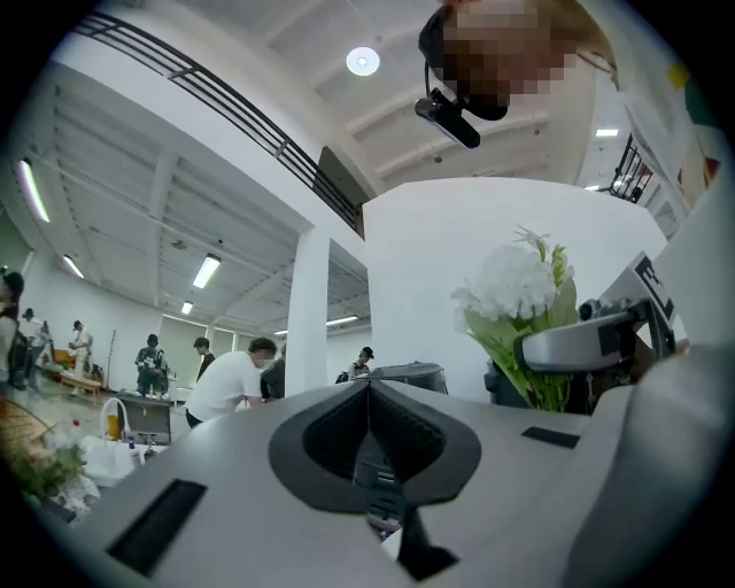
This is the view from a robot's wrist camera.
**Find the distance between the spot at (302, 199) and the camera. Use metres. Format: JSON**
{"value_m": 1.494}

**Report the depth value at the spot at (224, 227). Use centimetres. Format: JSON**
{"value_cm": 165.3}

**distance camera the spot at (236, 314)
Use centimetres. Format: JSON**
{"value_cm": 410.9}

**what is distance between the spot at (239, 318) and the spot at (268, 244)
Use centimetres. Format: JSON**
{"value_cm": 368.8}

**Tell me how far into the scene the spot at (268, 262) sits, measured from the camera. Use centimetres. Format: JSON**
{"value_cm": 240.5}

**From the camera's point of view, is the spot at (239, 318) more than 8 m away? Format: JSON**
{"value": false}

